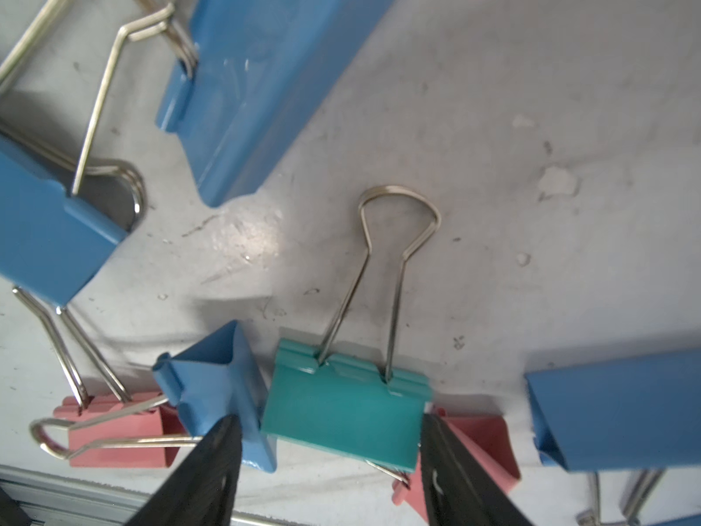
In this image, is the small blue clip at pixel (222, 387) over 5 centimeters away from the camera? Don't guess: give "N/A" if it isn't shown.

yep

Say whether the surface at (624, 278) is located less than 12 centimeters from the camera that shot this.

yep

Tell me the distance from the camera to the surface at (678, 509).

around 11.9 centimeters

